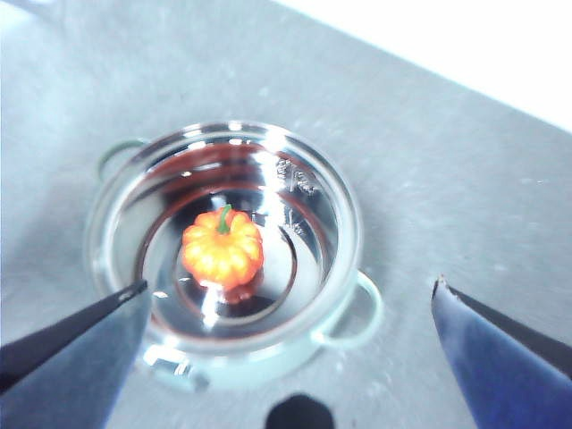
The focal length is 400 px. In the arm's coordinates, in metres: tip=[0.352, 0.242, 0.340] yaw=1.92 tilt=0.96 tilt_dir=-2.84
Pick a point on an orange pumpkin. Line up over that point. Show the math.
Orange pumpkin: at (222, 248)
Going straight down, the gripper lands at: (264, 417)
Offset right in the picture ≈ -0.048 m
Offset up in the picture ≈ 0.126 m
Picture right, in the arm's axes = (cos(yaw), sin(yaw)) = (cos(1.92), sin(1.92)) = (-0.342, 0.940)
Picture up, in the arm's axes = (-sin(yaw), cos(yaw)) = (-0.940, -0.342)
Move = offset right × picture right + offset up × picture up = -0.048 × (-0.342, 0.940) + 0.126 × (-0.940, -0.342) = (-0.102, -0.088) m
New position = tip + move = (0.352, 0.242) + (-0.102, -0.088) = (0.250, 0.154) m
Length of the move = √((-0.102)² + (-0.088)²) = 0.135 m
Lined up before moving (within 0.02 m)? 0.135 ≥ 0.02, so no
